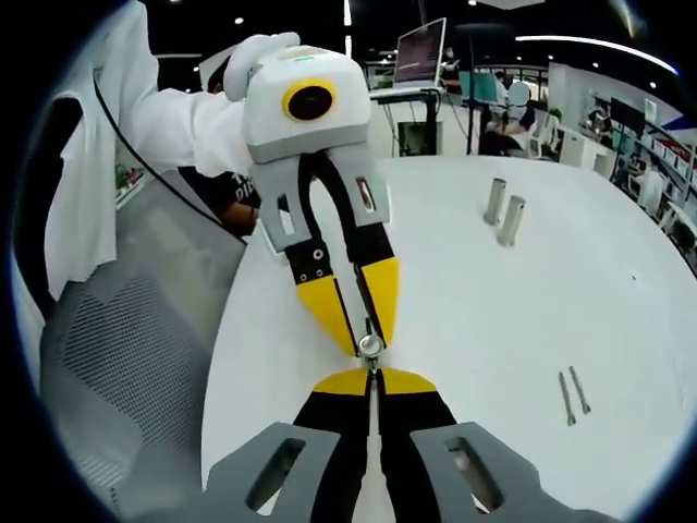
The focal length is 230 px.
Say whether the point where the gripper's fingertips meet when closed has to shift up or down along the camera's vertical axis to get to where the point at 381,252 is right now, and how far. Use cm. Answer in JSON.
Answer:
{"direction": "up", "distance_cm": 7.0}

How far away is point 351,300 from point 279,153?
0.484ft

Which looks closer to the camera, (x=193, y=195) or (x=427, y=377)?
(x=427, y=377)

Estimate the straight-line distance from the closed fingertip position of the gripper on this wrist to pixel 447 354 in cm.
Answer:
7.7

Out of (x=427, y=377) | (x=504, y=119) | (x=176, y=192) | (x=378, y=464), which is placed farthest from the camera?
(x=504, y=119)

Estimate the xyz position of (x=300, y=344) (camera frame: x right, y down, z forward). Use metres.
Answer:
(-0.055, 0.068, 0.189)

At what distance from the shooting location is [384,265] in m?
0.126

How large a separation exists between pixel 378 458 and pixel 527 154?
8.478ft

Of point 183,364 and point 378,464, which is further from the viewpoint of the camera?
point 183,364

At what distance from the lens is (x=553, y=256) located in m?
0.229

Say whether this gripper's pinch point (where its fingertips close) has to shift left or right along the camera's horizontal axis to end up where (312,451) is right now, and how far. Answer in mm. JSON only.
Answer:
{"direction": "left", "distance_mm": 17}

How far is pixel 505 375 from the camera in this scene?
145mm

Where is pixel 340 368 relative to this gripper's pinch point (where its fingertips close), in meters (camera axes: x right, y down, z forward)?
(-0.022, 0.019, 0.045)

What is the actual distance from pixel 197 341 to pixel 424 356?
0.235 m

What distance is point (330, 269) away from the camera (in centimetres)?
11.9

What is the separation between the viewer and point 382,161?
504 mm

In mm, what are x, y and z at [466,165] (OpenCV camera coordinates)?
(243, -238, 464)

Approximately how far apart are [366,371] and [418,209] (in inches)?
10.78

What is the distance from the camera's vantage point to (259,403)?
0.490ft

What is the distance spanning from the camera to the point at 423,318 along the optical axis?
0.196 metres

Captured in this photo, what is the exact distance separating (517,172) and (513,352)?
0.478 metres

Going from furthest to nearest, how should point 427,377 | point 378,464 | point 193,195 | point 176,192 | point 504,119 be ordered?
point 504,119
point 193,195
point 176,192
point 427,377
point 378,464

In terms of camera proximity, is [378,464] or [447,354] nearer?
[378,464]

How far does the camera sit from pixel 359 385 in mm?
91

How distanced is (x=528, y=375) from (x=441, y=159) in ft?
1.652

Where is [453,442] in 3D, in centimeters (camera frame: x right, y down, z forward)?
(2.6, 5.0, 4.8)

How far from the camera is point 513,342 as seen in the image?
163 mm
